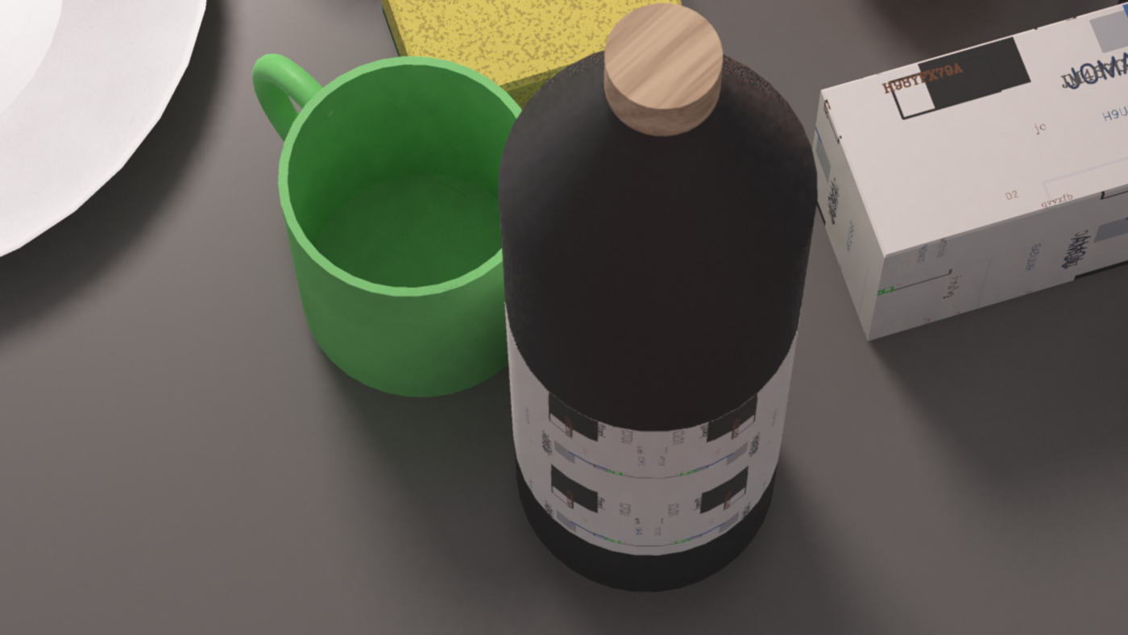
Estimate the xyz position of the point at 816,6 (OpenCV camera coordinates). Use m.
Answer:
(0.091, -0.112, 1.201)

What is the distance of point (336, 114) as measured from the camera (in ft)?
3.628

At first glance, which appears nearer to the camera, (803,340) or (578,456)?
(578,456)

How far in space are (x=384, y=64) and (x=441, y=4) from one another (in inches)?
2.99

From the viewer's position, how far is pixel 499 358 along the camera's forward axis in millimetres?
1138

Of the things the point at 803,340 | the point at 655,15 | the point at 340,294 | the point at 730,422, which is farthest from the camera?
the point at 803,340

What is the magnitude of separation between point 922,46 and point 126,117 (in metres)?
0.283

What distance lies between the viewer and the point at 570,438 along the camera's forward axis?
100.3 centimetres

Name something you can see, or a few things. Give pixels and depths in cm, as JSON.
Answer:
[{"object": "bottle", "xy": [653, 300], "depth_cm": 89.6}]

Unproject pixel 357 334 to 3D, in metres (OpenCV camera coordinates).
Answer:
(-0.068, 0.005, 1.104)

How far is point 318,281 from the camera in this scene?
1083 mm

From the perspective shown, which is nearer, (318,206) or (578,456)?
(578,456)

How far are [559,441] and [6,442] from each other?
0.750 feet

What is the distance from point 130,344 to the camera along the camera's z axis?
3.786 ft

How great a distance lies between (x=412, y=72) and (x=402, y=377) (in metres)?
0.106

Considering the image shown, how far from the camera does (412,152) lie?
1156 millimetres

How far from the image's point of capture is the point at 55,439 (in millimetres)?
1141

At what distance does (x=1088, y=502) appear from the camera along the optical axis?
1129mm
